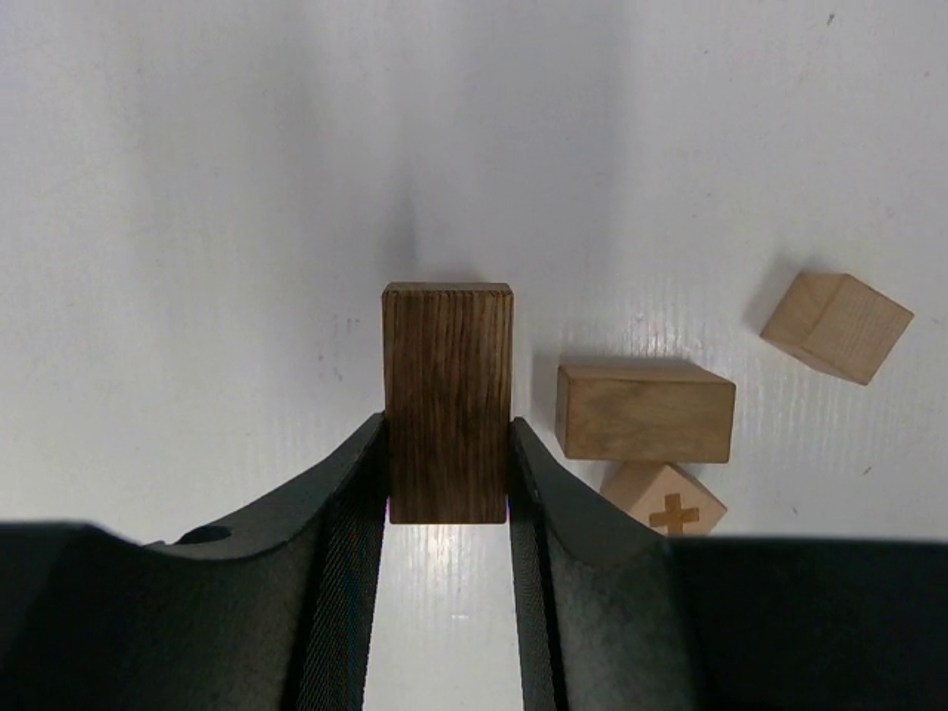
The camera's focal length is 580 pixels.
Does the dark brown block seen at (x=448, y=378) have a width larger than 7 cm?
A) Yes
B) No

B)

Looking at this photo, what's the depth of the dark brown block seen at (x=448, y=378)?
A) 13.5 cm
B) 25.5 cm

A)

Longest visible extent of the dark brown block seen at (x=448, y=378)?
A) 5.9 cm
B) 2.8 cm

A)

